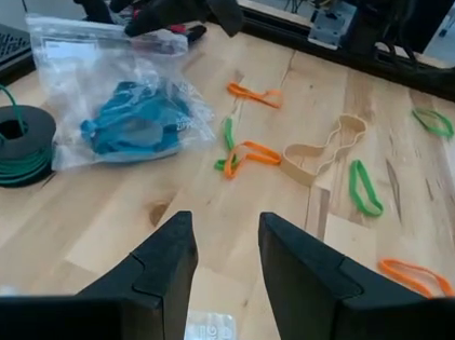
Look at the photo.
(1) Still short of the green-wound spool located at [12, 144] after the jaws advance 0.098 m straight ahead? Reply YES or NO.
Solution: YES
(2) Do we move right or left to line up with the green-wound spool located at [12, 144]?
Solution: Hmm, left.
